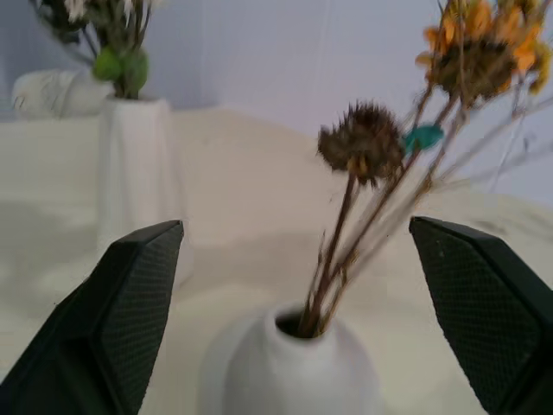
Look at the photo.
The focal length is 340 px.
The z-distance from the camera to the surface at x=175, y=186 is 0.251 meters.
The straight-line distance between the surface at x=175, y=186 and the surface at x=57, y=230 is 0.178 meters.
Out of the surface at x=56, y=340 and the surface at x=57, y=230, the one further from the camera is the surface at x=57, y=230.
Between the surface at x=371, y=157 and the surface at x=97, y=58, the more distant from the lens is the surface at x=97, y=58.
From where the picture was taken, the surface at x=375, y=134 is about 0.133 meters away.
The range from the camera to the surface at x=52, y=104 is 1.057 meters.
